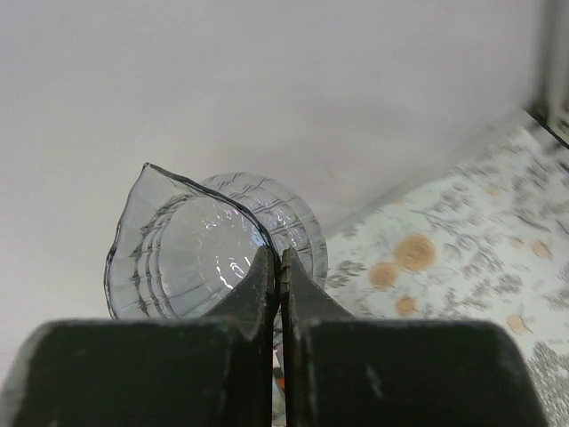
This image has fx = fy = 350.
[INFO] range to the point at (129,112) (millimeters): 218
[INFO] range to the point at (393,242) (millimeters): 373
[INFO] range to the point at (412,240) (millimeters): 363
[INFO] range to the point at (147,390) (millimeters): 30
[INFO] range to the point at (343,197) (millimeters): 382
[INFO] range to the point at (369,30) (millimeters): 226
